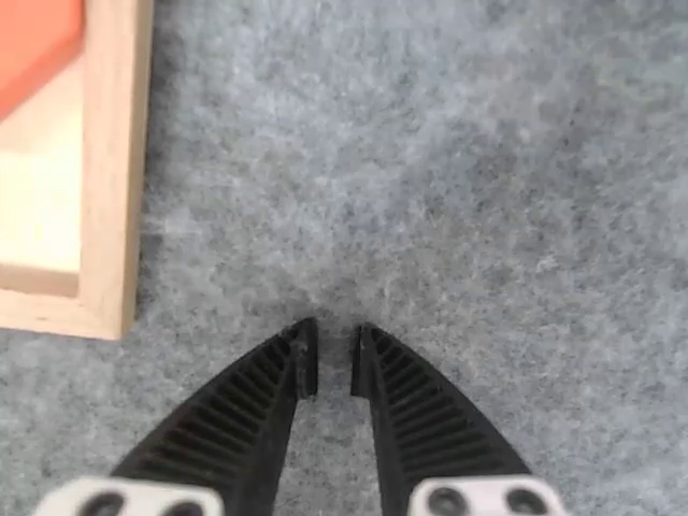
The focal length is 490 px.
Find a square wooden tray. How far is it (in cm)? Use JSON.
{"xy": [72, 144], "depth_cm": 10.1}
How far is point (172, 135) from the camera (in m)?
0.10
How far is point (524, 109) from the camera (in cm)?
10.6
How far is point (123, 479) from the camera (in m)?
0.07
